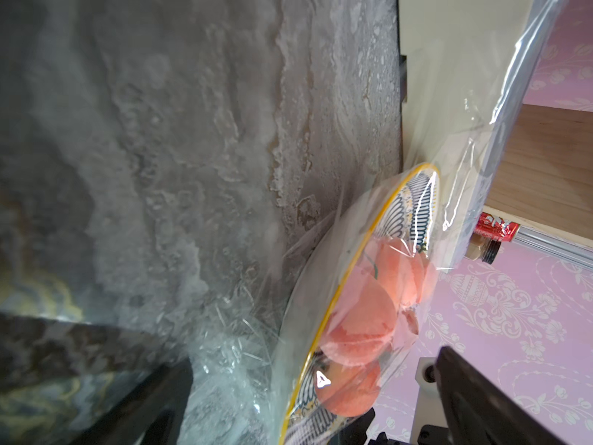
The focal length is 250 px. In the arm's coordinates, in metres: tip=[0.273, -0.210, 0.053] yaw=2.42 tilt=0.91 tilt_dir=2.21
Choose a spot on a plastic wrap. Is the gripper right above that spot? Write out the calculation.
Plastic wrap: pixel (231, 346)
Where the gripper would land: (248, 302)
Gap right in the image ≈ -0.014 m
Gap up in the image ≈ -0.016 m
Image right, in the arm's axes = (cos(yaw), sin(yaw)) = (cos(2.42), sin(2.42)) = (-0.751, 0.661)
Image up, in the arm's axes = (-sin(yaw), cos(yaw)) = (-0.661, -0.751)
Move = gap right × image right + gap up × image up = -0.014 × (-0.751, 0.661) + (-0.016) × (-0.661, -0.751) = (0.021, 0.003) m
New position = tip + move = (0.273, -0.210) + (0.021, 0.003) = (0.294, -0.207) m
Distance to move = √(0.021² + 0.003²) = 0.021 m
Lined up (within 0.02 m)? 0.021 ≥ 0.02, so no
